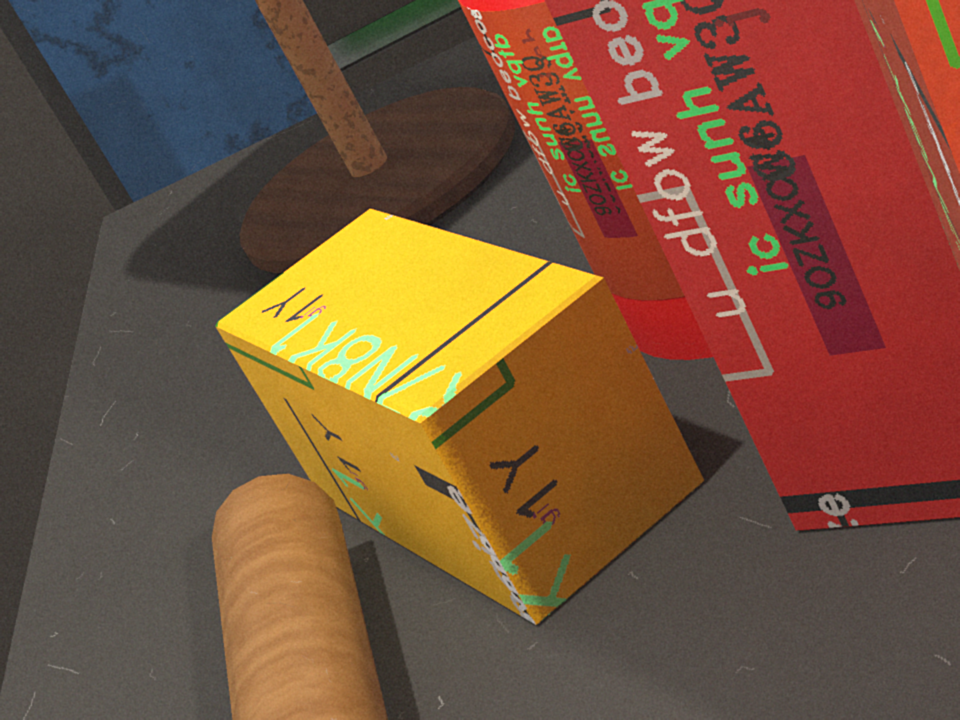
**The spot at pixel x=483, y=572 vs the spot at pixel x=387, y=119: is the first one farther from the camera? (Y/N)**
N.

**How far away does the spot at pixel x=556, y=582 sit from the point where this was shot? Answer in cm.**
33.0 centimetres.

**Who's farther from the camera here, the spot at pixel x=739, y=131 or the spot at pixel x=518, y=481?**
The spot at pixel x=518, y=481.

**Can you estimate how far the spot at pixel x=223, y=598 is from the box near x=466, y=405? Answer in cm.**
6.3 centimetres.

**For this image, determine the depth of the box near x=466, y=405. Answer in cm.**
31.3 centimetres.

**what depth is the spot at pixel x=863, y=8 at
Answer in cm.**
21.7 centimetres.

